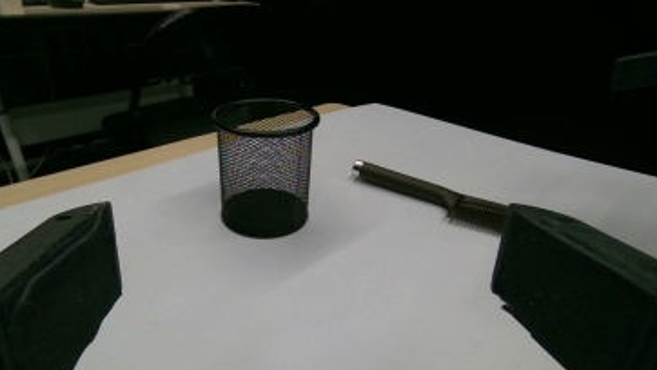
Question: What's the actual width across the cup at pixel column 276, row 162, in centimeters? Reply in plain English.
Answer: The cup at pixel column 276, row 162 has a width of 7.4 cm.

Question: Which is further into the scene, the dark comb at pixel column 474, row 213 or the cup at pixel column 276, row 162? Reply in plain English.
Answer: Between the cup at pixel column 276, row 162 and the dark comb at pixel column 474, row 213, the one that lies farther from the camera is the dark comb.

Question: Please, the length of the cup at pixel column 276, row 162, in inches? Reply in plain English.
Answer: The longest visible dimension of the cup at pixel column 276, row 162 is 5.0 in.

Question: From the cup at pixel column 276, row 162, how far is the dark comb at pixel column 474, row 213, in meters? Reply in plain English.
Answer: Taking depth into account, the cup at pixel column 276, row 162 and the dark comb at pixel column 474, row 213 are 0.202 m apart.

